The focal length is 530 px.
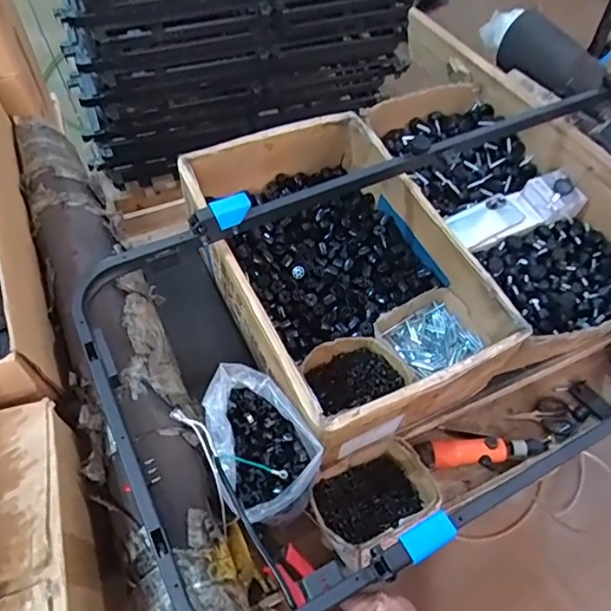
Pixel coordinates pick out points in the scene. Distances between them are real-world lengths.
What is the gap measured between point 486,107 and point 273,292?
0.667 m

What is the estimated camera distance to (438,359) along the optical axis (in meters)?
0.841

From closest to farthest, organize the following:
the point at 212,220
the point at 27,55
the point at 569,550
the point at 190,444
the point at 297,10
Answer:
the point at 190,444, the point at 212,220, the point at 27,55, the point at 569,550, the point at 297,10

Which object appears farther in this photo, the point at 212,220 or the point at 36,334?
the point at 212,220

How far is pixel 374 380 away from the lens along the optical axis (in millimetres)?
809

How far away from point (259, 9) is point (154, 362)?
49.21 inches

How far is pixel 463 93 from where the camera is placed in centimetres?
112.5

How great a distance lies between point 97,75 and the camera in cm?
148.7

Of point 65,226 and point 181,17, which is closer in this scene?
point 65,226

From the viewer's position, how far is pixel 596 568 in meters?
1.322

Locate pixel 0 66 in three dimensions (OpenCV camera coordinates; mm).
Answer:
(-481, -377, 829)

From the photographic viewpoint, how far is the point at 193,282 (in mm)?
1179

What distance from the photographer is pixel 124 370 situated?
64.6 cm

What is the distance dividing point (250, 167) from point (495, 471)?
2.187ft

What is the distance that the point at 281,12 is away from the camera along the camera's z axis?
5.012 ft

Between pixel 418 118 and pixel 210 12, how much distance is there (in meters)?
0.723

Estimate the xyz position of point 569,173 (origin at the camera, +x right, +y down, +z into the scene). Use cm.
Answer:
(52.3, -26.2, 104.1)

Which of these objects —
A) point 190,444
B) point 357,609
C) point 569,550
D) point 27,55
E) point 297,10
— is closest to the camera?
point 357,609

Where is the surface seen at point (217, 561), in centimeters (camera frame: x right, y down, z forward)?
(-9.4, 27.4, 56.3)

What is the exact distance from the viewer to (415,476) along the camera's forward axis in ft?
2.520

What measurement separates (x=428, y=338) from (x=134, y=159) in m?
1.462

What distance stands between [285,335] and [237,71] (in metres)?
1.162
